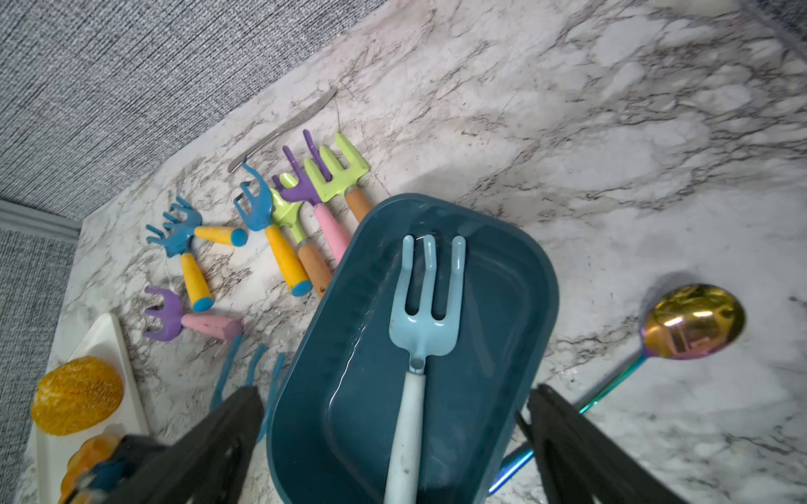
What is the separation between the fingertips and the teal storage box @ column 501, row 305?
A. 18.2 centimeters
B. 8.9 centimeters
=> A
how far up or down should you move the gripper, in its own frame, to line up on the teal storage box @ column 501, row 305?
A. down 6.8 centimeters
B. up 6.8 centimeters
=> A
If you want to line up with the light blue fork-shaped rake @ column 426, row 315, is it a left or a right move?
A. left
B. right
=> B
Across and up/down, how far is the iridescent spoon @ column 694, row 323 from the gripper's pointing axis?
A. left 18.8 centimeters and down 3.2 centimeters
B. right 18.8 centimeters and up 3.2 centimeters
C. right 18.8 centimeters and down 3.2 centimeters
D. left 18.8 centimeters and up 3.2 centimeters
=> C
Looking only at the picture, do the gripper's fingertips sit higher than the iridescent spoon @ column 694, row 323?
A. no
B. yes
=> A
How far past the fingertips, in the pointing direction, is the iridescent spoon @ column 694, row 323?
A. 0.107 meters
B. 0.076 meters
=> B
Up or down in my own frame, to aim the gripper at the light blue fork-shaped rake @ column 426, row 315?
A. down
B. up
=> A
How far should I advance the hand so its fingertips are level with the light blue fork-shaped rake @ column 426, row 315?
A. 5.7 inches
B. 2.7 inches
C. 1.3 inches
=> A
